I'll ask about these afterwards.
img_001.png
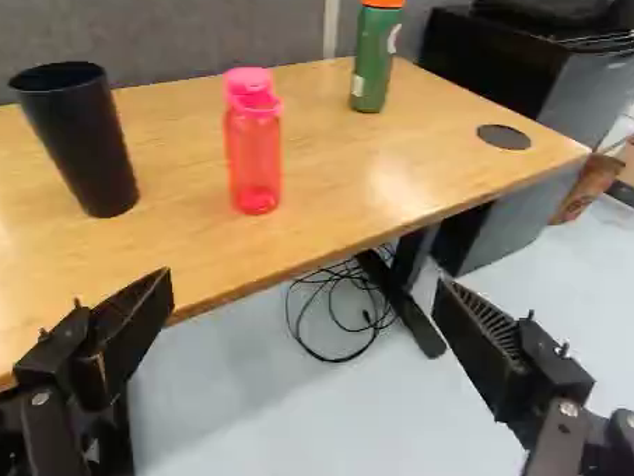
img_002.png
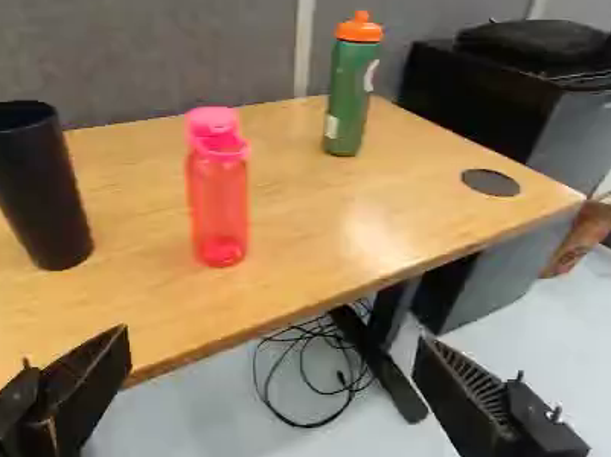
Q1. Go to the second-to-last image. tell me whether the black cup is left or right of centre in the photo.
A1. left

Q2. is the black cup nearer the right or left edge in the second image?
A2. left

